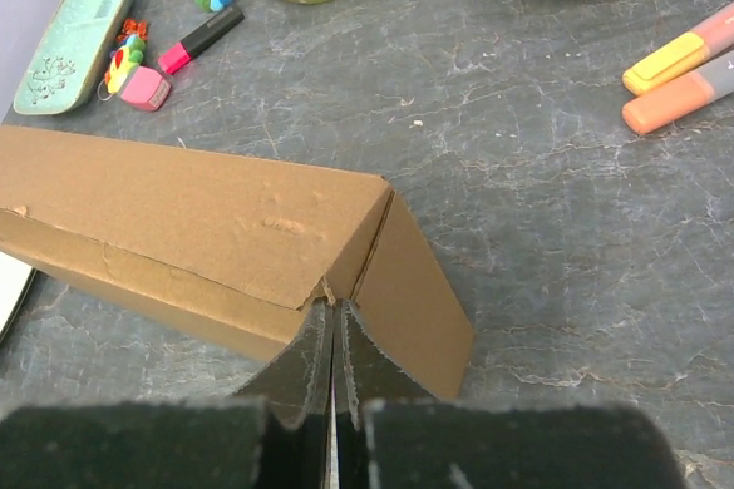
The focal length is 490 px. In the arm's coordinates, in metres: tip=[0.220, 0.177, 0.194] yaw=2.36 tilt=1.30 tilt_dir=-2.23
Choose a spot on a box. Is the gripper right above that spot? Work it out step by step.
Box: at (216, 246)
Where the gripper would land: (409, 352)
Error right in the picture ≈ -0.035 m
Error up in the picture ≈ 0.022 m
Picture right, in the arm's axes = (cos(yaw), sin(yaw)) = (cos(2.36), sin(2.36)) = (-0.710, 0.704)
Picture up, in the arm's axes = (-sin(yaw), cos(yaw)) = (-0.704, -0.710)
Move = error right × picture right + error up × picture up = -0.035 × (-0.710, 0.704) + 0.022 × (-0.704, -0.710) = (0.009, -0.040) m
New position = tip + move = (0.220, 0.177) + (0.009, -0.040) = (0.229, 0.137) m
Length of the move = √(0.009² + (-0.040)²) = 0.041 m
Lined up (within 0.02 m)? 0.041 ≥ 0.02, so no
